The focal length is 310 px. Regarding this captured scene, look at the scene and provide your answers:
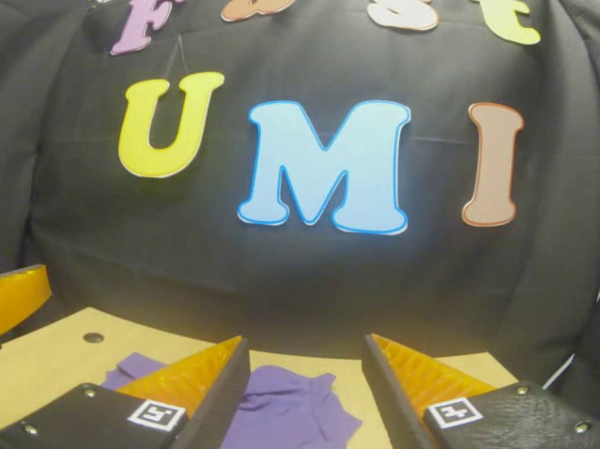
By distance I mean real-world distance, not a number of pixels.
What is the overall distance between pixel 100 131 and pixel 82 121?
12.1 cm

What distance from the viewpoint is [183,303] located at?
66.9cm

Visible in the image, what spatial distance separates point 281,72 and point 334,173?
0.306 meters

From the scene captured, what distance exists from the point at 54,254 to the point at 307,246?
80.7 centimetres

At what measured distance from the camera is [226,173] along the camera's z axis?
63.4 centimetres

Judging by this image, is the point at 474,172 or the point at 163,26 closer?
the point at 474,172

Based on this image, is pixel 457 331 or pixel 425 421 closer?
pixel 425 421

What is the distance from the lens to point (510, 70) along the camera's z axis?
20.30 inches

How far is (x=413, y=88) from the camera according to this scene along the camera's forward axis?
565 millimetres

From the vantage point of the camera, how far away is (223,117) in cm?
63.3

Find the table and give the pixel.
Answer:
[23,373]

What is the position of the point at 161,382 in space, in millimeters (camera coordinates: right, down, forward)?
(-53, 70, 93)

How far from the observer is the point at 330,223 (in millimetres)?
599

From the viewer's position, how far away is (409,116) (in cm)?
56.4

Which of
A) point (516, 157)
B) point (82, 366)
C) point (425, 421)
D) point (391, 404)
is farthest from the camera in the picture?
point (516, 157)

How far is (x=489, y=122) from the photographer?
0.537 m

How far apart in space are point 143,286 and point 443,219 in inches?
28.69

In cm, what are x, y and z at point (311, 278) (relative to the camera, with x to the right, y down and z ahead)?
(2.3, 13.0, 62.1)
